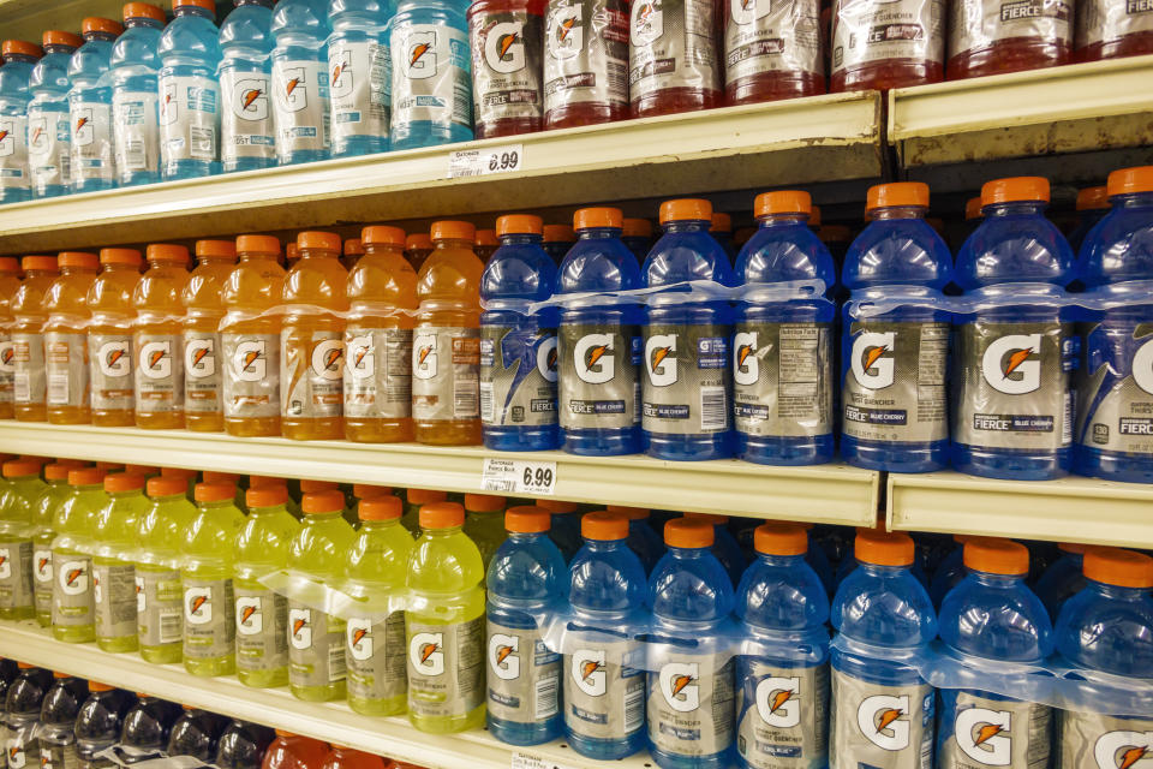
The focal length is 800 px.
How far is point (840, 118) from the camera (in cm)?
53.7
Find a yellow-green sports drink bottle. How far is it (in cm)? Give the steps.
Pixel: (446, 625)
Opposite edges: (443, 502), (446, 731)
Size in pixels = √((446 - 443)² + (731 - 502)²) = 229 px
Physical size ≈ 20.7 cm
Depth = focal length × physical size / size in pixels = 800 × 20.7 / 229 = 72.3 cm
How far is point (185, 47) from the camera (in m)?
0.856
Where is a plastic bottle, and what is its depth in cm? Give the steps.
Pixel: (1015, 343)
Opposite edges: (1013, 477), (1017, 177)
Size in pixels = √((1017 - 1013)² + (477 - 177)²) = 300 px
Physical size ≈ 20.6 cm
Depth = focal length × physical size / size in pixels = 800 × 20.6 / 300 = 54.9 cm
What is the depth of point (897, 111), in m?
0.526
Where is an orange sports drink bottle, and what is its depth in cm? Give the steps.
Pixel: (378, 340)
Opposite edges: (376, 441), (383, 227)
Size in pixels = √((383 - 376)² + (441 - 227)²) = 214 px
Physical size ≈ 19.8 cm
Depth = focal length × physical size / size in pixels = 800 × 19.8 / 214 = 74.0 cm
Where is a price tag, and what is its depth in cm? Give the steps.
Pixel: (519, 477)
Opposite edges: (481, 474), (555, 480)
Size in pixels = √((555 - 481)² + (480 - 474)²) = 74 px
Physical size ≈ 6.1 cm
Depth = focal length × physical size / size in pixels = 800 × 6.1 / 74 = 65.9 cm
